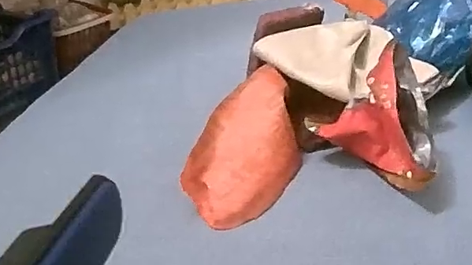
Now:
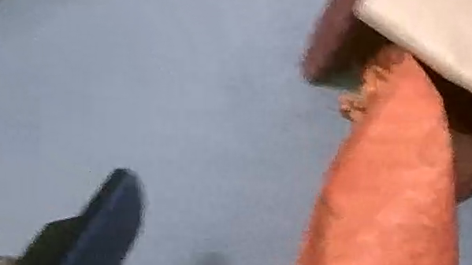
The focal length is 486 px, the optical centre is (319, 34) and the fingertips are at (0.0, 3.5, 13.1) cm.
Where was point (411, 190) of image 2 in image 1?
[259, 120]
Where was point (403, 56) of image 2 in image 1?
[266, 66]
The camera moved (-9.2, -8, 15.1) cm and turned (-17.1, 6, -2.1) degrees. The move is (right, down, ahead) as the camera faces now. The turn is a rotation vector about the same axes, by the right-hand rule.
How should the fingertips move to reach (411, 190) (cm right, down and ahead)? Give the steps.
In image 1: (259, 120)
Lens distortion: small
With the camera's turn undone = (259, 120) rotated by (17.1, -6, 2.1) degrees = (206, -29)
Disparity in y = -29 - 190 = -219 px
Pixels from centre = -29 - 34 = -63 px
Depth = (focal length * move down - pixels from centre * move ahead) / disparity = (486 * (-8) - (-63) * 15.1) / (-219) = (-3888 - (-951.3)) / (-219) = -2936.7 / (-219) = 13.4 cm
Right of the camera ~ 2.7 cm
Down from the camera ~ 4.5 cm
From the fingertips = (right, down, depth) - fingertips = (2.7, 4.5, 13.4) - (0.0, 3.5, 13.1) = (2.7, 1.0, 0.3) cm
Would the fingertips close on that exact spot? maybe
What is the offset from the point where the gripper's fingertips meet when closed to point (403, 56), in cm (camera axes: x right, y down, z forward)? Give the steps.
In image 1: (266, 66)
Lens distortion: small
With the camera's turn undone = (266, 66) rotated by (17.1, -6, 2.1) degrees = (213, -85)
Disparity in x = 213 - 403 = -190 px
Pixels from centre = 213 - 319 = -106 px
Depth = (focal length * move right - pixels from centre * move ahead) / disparity = (486 * (-9.2) - (-106) * 15.1) / (-190) = (-4471.2 - (-1600.6)) / (-190) = -2870.6 / (-190) = 15.1 cm
Right of the camera = (x - centre x) * depth / focal length = (403 - 319) * 15.1 / 486 = 2.6 cm
Down from the camera = (y - centre y) * depth / focal length = (56 - 34) * 15.1 / 486 = 0.7 cm
From the fingertips = (right, down, depth) - fingertips = (2.6, 0.7, 15.1) - (0.0, 3.5, 13.1) = (2.6, -2.8, 2.0) cm
Would the fingertips close on that exact spot? no
